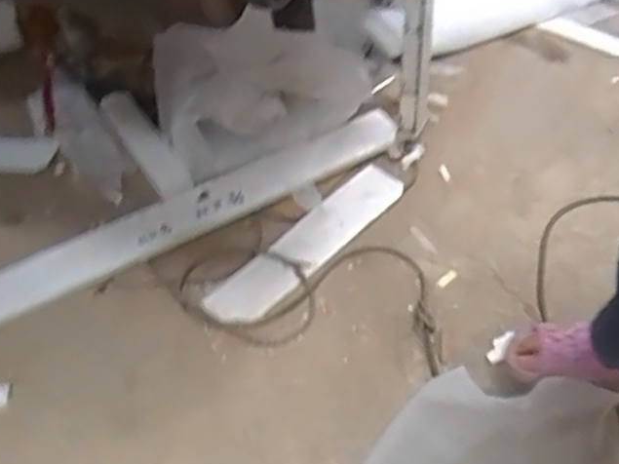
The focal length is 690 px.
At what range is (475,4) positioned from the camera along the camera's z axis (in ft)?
6.365

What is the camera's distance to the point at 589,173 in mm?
1530

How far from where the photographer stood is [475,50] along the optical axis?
73.41 inches

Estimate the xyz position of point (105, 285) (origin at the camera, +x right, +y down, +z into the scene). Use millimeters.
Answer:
(-402, 106, 1347)

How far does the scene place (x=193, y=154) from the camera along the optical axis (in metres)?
1.534

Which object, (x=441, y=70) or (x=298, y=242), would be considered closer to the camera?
(x=298, y=242)

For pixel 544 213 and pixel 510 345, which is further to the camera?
pixel 544 213

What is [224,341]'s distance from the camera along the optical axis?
124.3 cm

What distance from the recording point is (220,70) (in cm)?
158.7

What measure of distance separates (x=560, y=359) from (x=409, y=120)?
641mm

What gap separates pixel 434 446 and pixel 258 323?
0.405m

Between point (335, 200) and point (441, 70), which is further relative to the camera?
point (441, 70)

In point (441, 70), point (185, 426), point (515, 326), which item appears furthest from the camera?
point (441, 70)

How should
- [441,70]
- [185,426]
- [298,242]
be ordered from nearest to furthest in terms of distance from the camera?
[185,426] < [298,242] < [441,70]

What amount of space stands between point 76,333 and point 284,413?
17.18 inches

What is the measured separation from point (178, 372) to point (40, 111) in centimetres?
100.1

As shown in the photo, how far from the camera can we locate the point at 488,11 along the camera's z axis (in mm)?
1942

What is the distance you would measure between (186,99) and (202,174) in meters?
0.170

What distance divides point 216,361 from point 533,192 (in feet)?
2.557

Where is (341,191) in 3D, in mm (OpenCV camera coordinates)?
(68, -85, 1475)

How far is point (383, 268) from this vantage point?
1.350 meters

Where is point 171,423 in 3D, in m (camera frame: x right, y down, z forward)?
(-0.231, 0.320, 1.136)

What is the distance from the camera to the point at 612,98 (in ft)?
5.542
